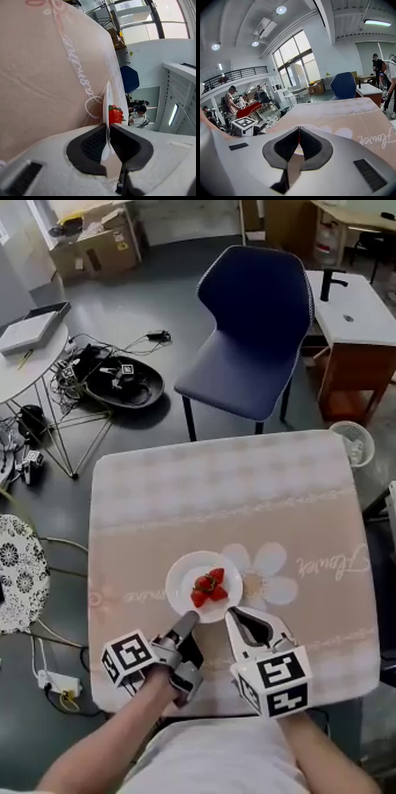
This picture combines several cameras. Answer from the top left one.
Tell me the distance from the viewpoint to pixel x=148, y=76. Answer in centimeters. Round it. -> Roughly 272 centimeters.
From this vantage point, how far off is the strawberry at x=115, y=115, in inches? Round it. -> Roughly 5 inches.
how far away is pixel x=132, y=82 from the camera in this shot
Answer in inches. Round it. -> Roughly 38 inches.
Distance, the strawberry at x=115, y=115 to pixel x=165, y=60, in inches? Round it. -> Roughly 156 inches.
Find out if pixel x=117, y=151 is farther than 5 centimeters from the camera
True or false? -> True.
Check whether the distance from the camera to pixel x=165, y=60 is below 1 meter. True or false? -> False.
